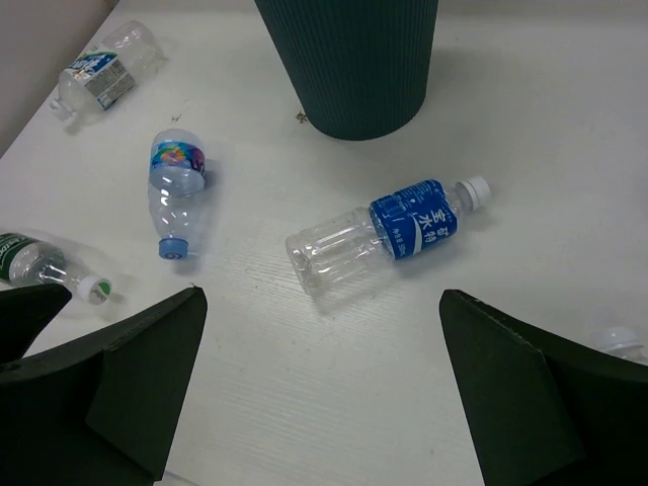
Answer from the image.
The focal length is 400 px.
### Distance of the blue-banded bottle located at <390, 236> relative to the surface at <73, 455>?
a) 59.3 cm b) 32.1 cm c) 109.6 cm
b

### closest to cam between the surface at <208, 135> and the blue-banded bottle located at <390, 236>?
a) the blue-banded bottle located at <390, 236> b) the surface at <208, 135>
a

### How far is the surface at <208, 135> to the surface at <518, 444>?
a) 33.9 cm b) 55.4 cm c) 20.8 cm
b

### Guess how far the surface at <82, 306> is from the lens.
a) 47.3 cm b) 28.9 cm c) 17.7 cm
a

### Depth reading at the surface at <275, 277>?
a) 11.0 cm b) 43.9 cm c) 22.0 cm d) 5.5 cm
b

